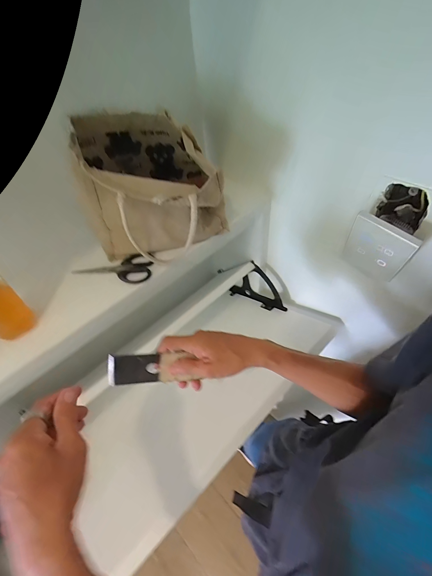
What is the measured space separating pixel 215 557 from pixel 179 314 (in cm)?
96.4

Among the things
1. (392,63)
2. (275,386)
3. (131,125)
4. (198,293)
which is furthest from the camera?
(198,293)

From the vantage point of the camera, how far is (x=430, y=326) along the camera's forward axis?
0.230 meters

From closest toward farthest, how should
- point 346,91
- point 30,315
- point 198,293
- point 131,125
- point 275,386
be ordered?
point 346,91
point 30,315
point 131,125
point 275,386
point 198,293

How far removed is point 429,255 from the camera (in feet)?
1.285

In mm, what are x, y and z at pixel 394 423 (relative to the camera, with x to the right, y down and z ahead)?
(146, 111, 226)

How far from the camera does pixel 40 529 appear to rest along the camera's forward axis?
20.6cm

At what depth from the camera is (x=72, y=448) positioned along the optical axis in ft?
0.832

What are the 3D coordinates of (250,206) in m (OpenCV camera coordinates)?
(0.068, -0.160, 0.543)

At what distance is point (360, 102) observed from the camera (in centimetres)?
27.1

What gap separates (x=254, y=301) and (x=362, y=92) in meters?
0.526

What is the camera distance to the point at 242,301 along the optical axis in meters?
0.758

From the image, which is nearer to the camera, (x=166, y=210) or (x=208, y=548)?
(x=166, y=210)

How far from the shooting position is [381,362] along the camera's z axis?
316 mm

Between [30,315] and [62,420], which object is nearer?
[62,420]

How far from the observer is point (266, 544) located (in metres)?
0.384

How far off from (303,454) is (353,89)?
0.418 metres

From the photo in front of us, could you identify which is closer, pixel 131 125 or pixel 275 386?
pixel 131 125

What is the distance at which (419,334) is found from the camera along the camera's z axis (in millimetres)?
241

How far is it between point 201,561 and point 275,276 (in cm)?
109.6

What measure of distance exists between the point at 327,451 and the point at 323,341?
0.292 m

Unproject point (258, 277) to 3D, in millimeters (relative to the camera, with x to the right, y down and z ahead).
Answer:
(103, -26, 671)

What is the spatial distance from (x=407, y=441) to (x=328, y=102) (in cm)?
32.8
